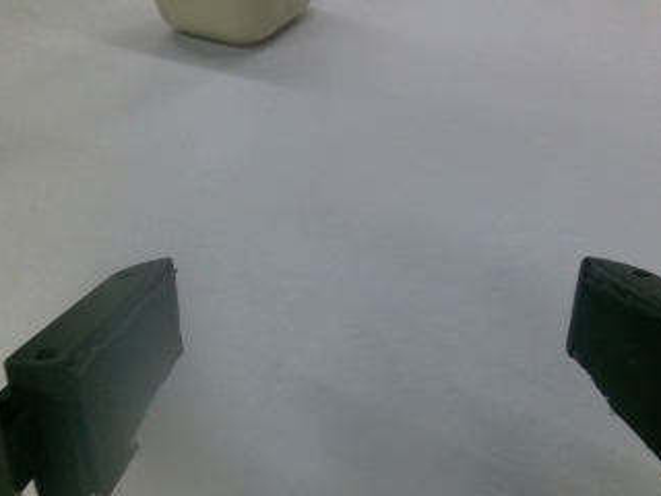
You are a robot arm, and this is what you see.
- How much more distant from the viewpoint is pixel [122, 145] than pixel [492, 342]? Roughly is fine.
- around 7 cm
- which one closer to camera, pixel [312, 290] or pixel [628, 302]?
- pixel [628, 302]
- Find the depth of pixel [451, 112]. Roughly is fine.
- around 22 cm
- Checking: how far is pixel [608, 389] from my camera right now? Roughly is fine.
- around 8 cm
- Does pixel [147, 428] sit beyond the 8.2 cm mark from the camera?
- yes
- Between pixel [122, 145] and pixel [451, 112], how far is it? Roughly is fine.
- around 16 cm
